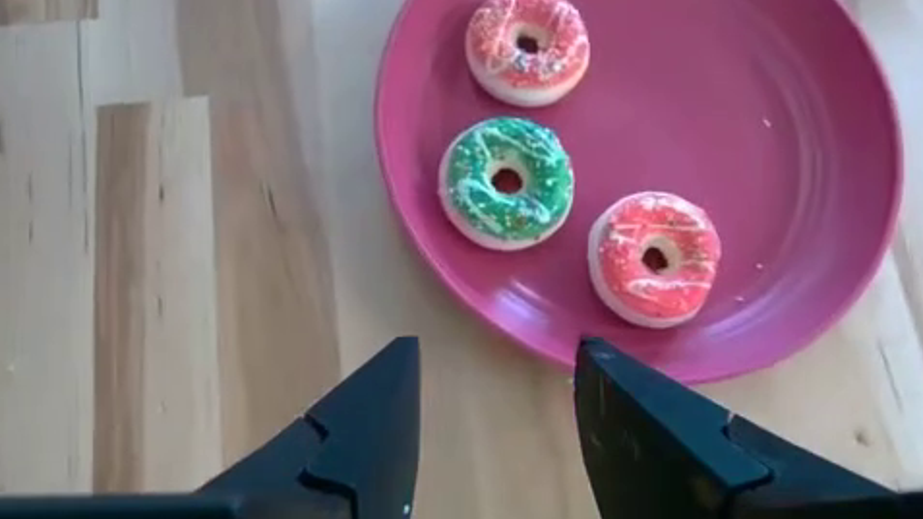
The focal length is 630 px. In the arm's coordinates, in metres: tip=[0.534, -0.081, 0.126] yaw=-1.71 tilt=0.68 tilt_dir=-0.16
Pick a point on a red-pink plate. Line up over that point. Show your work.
Red-pink plate: at (728, 109)
Where the gripper would land: (465, 415)
Offset right in the image: about 0.111 m
Offset up in the image: about 0.123 m
Image right, in the arm's axes = (cos(yaw), sin(yaw)) = (cos(-1.71), sin(-1.71)) = (-0.139, -0.990)
Image up, in the arm's axes = (-sin(yaw), cos(yaw)) = (0.990, -0.139)
Move = offset right * image right + offset up * image up = 0.111 * (-0.139, -0.990) + 0.123 * (0.990, -0.139) = (0.106, -0.127) m
Target = tip + move = (0.534, -0.081) + (0.106, -0.127) = (0.640, -0.208) m
Length of the move = sqrt(0.106^2 + (-0.127)^2) = 0.165 m
Lined up already (within 0.02 m)? 0.165 >= 0.02, so no
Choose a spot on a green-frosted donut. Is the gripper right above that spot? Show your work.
Green-frosted donut: at (504, 144)
Where the gripper would land: (465, 415)
Offset right in the image: about 0.015 m
Offset up in the image: about 0.096 m
Image right, in the arm's axes = (cos(yaw), sin(yaw)) = (cos(-1.71), sin(-1.71)) = (-0.139, -0.990)
Image up, in the arm's axes = (-sin(yaw), cos(yaw)) = (0.990, -0.139)
Move = offset right * image right + offset up * image up = 0.015 * (-0.139, -0.990) + 0.096 * (0.990, -0.139) = (0.093, -0.028) m
Target = tip + move = (0.534, -0.081) + (0.093, -0.028) = (0.627, -0.109) m
Length of the move = sqrt(0.093^2 + (-0.028)^2) = 0.097 m
Lined up (within 0.02 m)? 0.097 >= 0.02, so no
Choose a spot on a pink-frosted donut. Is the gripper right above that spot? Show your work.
Pink-frosted donut: at (525, 45)
Where the gripper would land: (465, 415)
Offset right in the image: about 0.026 m
Offset up in the image: about 0.147 m
Image right, in the arm's axes = (cos(yaw), sin(yaw)) = (cos(-1.71), sin(-1.71)) = (-0.139, -0.990)
Image up, in the arm's axes = (-sin(yaw), cos(yaw)) = (0.990, -0.139)
Move = offset right * image right + offset up * image up = 0.026 * (-0.139, -0.990) + 0.147 * (0.990, -0.139) = (0.142, -0.046) m
Target = tip + move = (0.534, -0.081) + (0.142, -0.046) = (0.676, -0.127) m
Length of the move = sqrt(0.142^2 + (-0.046)^2) = 0.149 m
Lined up (within 0.02 m)? 0.149 >= 0.02, so no
